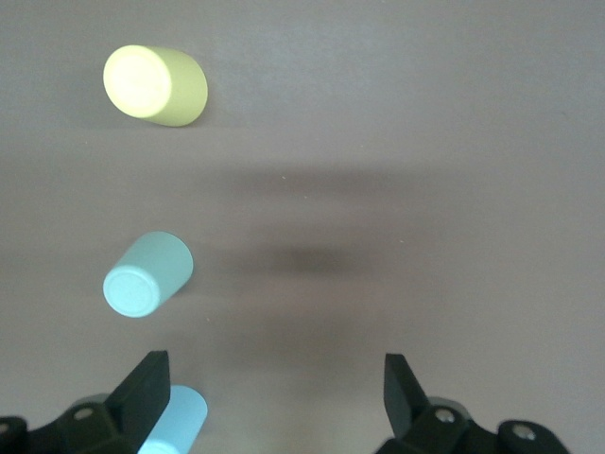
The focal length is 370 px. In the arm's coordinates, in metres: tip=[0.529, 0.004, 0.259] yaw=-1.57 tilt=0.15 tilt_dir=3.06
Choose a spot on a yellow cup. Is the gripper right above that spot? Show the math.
Yellow cup: pixel (156, 84)
Where the gripper would land: (295, 219)
Gap right in the image ≈ -0.111 m
Gap up in the image ≈ 0.136 m
Image right, in the arm's axes = (cos(yaw), sin(yaw)) = (cos(-1.57), sin(-1.57)) = (0.001, -1.000)
Image up, in the arm's axes = (-sin(yaw), cos(yaw)) = (1.000, 0.001)
Move = gap right · image right + gap up · image up = -0.111 · (0.001, -1.000) + 0.136 · (1.000, 0.001) = (0.136, 0.111) m
Target = tip + move = (0.529, 0.004) + (0.136, 0.111) = (0.665, 0.115) m
Length of the move = √(0.136² + 0.111²) = 0.176 m
Lined up (within 0.02 m)? 0.176 ≥ 0.02, so no
